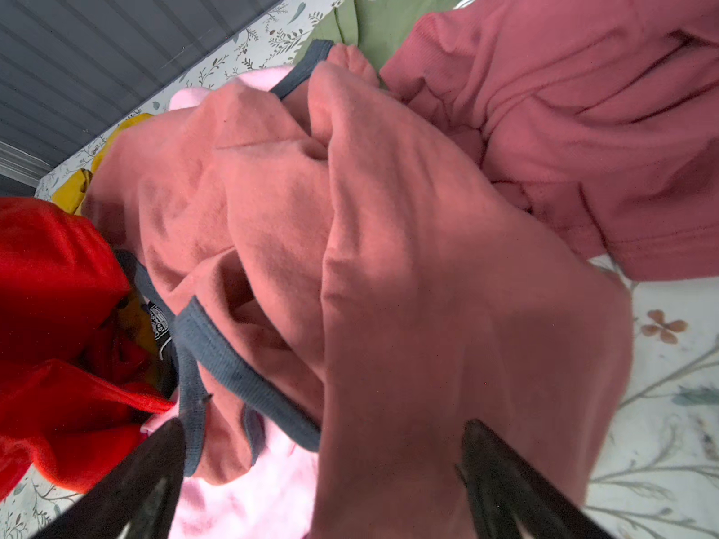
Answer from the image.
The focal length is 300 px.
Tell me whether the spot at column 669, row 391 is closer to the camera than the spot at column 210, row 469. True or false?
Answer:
True
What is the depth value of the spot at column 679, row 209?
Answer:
0.144m
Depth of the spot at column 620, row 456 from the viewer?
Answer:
0.148m
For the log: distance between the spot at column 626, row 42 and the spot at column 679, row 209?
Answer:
0.070m
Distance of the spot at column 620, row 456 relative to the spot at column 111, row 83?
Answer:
0.739m
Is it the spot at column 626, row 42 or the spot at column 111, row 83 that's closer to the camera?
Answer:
The spot at column 626, row 42
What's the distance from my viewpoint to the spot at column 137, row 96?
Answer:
0.502m
